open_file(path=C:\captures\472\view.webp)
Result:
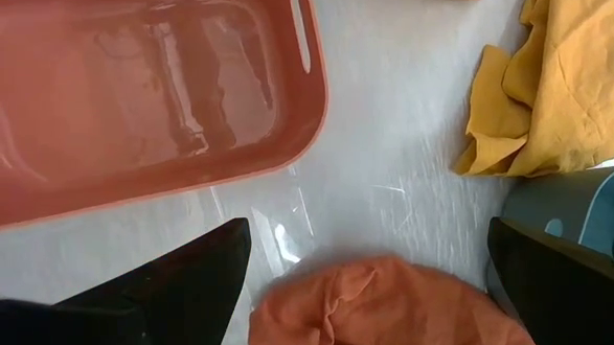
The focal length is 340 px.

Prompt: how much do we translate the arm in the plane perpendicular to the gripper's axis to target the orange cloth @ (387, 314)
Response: right by 3 cm / down by 19 cm

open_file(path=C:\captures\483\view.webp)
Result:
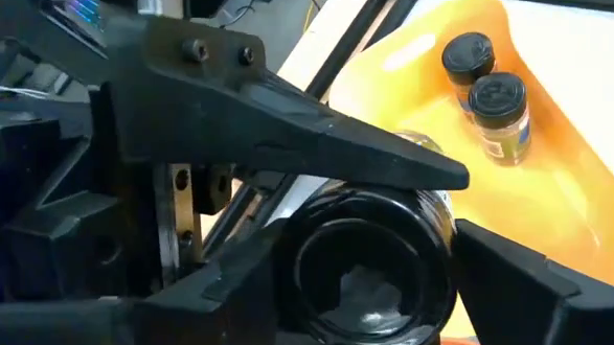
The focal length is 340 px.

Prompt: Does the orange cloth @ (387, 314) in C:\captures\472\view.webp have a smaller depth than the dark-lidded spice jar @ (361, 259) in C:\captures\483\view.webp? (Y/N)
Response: N

